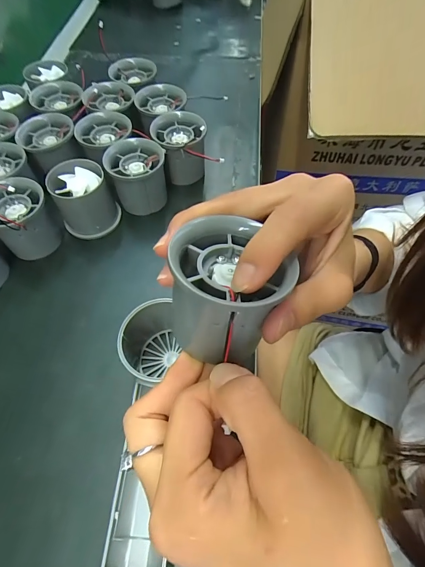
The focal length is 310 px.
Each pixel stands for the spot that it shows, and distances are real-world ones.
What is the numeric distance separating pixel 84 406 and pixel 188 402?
0.148 m

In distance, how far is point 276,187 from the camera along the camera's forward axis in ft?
0.533

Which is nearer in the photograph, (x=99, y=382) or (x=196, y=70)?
(x=99, y=382)

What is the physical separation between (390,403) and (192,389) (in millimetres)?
270

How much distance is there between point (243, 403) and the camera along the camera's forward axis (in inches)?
4.13

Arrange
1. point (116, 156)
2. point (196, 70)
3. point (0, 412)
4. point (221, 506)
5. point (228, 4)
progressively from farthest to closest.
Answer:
point (228, 4), point (196, 70), point (116, 156), point (0, 412), point (221, 506)

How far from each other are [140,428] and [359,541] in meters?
0.087

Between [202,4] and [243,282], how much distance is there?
702 millimetres

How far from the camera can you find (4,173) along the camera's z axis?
295mm

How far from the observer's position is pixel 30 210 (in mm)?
273

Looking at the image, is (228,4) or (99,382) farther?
(228,4)

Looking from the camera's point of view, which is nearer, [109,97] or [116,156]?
[116,156]

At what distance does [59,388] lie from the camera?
0.776 ft

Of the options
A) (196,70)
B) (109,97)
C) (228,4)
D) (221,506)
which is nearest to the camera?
(221,506)

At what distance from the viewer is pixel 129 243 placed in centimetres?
31.0

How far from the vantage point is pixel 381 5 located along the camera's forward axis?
0.317m

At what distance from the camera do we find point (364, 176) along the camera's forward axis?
0.505 meters

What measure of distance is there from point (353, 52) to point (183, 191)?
0.233 metres

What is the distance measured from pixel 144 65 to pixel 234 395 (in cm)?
41.8

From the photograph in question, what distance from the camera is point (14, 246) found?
0.922 feet

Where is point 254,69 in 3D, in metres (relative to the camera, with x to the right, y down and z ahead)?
(0.063, -0.318, 0.474)

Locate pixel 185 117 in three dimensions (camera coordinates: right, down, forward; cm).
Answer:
(-2.8, -17.2, 33.1)

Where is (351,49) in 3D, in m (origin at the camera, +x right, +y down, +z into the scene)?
(0.146, -0.245, 0.333)
